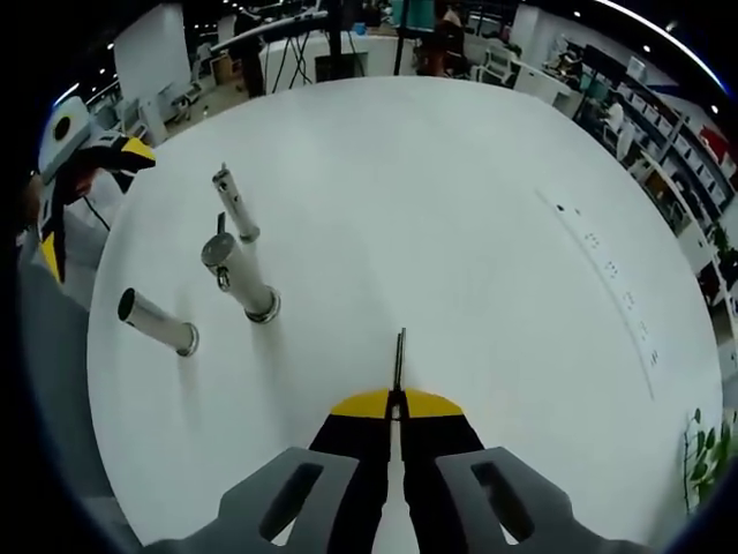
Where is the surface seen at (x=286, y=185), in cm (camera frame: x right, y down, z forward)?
(-9.4, -9.3, 20.9)

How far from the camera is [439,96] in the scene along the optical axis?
14.37 inches

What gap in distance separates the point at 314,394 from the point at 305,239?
11.2 cm

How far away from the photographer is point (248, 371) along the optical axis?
13.0 centimetres

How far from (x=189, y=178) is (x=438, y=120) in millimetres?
358

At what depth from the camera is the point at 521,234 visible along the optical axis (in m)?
0.198

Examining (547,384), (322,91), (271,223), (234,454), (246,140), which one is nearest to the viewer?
(234,454)

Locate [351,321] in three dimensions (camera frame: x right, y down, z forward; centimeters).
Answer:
(-2.1, 2.5, 15.1)

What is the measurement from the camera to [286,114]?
0.967ft

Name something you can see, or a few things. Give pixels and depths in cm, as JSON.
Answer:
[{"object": "cotter pin", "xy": [399, 357], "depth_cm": 14.2}]

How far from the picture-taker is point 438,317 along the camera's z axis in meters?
0.156

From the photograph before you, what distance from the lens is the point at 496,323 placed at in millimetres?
156

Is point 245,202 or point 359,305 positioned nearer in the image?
point 359,305

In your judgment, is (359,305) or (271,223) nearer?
(359,305)

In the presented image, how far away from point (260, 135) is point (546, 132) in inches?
21.14

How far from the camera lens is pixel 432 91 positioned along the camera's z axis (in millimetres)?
378

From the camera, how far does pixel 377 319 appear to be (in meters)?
0.153

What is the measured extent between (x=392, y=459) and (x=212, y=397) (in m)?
0.120
